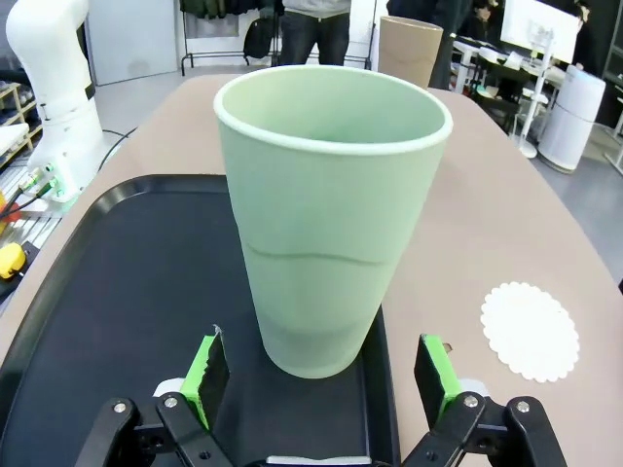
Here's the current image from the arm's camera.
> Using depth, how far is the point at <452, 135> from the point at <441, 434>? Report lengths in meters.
That's roughly 0.499 meters.
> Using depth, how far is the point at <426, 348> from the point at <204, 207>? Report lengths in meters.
That's roughly 0.260 meters.
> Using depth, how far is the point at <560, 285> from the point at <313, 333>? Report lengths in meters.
That's roughly 0.258 meters.
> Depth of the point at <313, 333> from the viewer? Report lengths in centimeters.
Its depth is about 16.5 centimeters.
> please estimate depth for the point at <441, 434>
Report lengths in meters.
That's 0.076 meters.
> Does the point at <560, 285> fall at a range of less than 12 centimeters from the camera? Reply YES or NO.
NO
